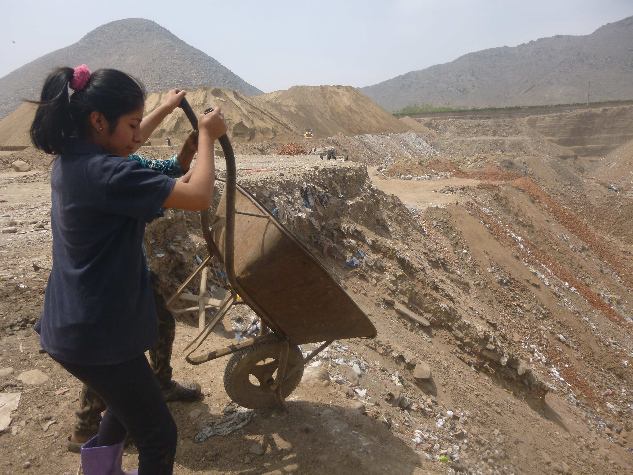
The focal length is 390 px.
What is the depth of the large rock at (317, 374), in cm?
318.0
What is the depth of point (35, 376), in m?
2.377
